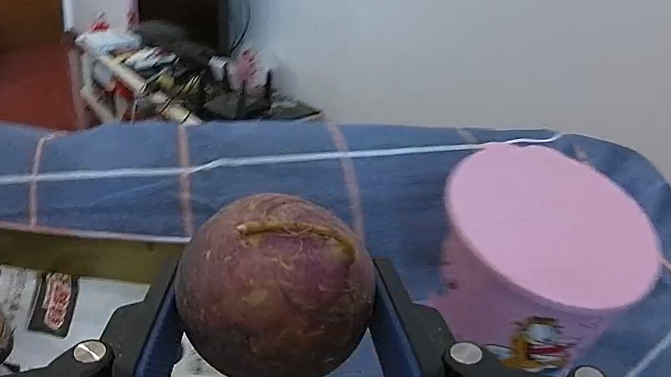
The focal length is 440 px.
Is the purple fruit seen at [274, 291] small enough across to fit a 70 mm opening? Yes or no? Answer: yes
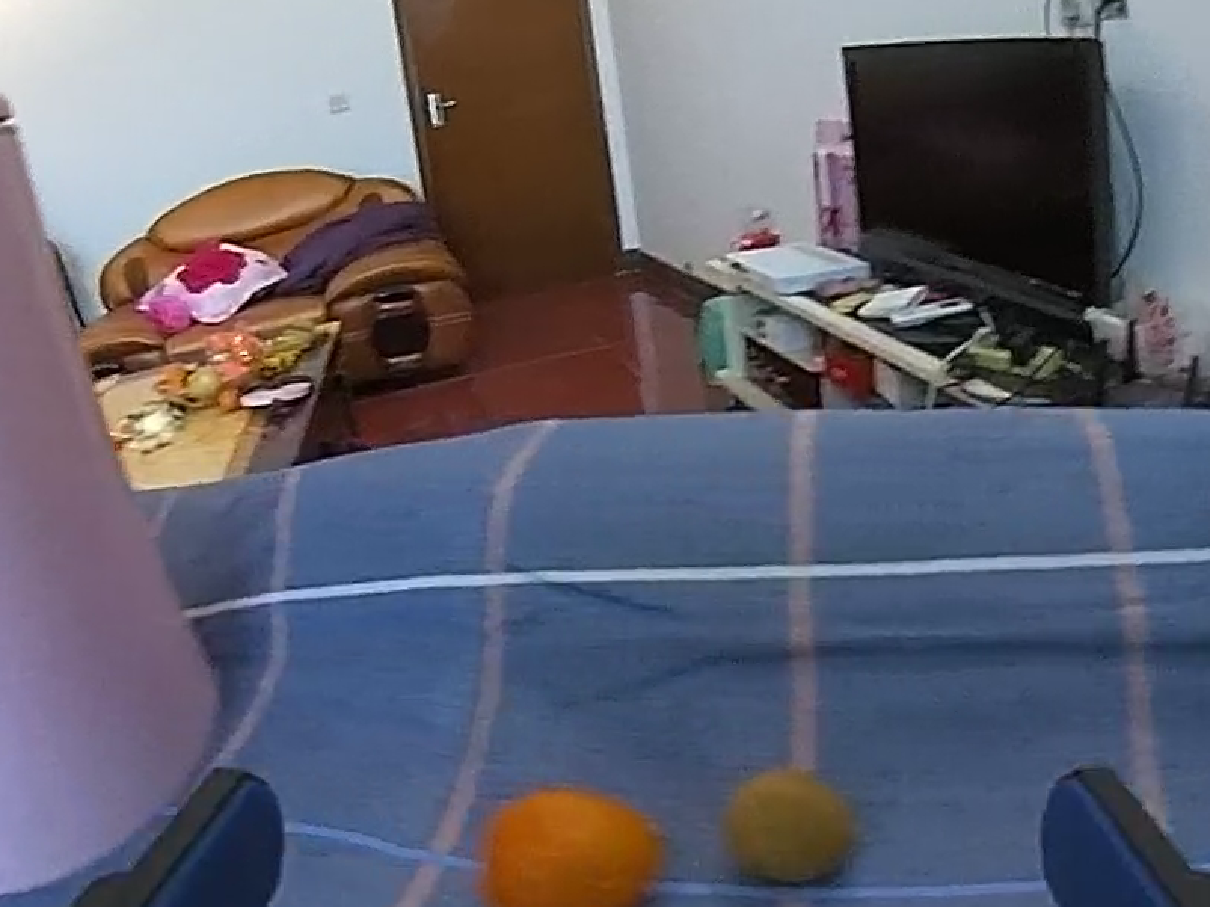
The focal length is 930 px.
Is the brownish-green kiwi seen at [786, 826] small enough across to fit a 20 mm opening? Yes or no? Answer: no
